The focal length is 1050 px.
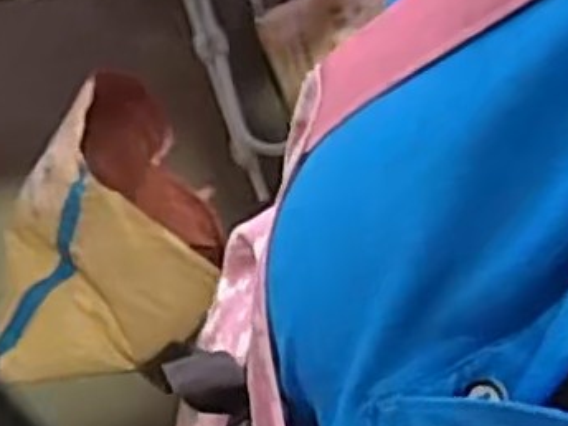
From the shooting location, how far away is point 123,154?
125.4 centimetres

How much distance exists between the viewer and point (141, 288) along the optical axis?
1.26 m

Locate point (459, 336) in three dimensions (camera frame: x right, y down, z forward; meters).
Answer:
(0.041, 0.029, 0.249)

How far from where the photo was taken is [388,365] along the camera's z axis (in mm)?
255

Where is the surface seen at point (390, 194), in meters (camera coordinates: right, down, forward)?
(0.027, -0.005, 0.268)

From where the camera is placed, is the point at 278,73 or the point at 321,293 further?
the point at 278,73

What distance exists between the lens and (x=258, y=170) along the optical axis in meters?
1.52

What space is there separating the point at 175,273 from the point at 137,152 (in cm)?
15.6

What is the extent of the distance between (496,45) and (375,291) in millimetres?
67

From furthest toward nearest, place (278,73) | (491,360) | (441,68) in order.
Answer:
(278,73), (441,68), (491,360)

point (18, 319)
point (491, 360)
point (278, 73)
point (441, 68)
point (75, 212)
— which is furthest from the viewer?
point (278, 73)

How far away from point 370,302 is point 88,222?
101.2cm

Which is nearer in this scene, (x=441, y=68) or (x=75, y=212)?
(x=441, y=68)

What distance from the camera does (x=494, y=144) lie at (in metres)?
0.25

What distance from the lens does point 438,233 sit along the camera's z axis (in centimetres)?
25.2

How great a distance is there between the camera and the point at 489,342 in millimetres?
248

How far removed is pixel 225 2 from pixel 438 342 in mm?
1513

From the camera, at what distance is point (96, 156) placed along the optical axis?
123.4 centimetres

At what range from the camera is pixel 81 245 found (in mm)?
1287

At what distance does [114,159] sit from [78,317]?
30.3cm

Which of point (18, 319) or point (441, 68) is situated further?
point (18, 319)

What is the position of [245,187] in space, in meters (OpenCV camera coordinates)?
(-0.059, -0.039, 1.590)

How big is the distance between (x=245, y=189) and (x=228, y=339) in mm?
1054
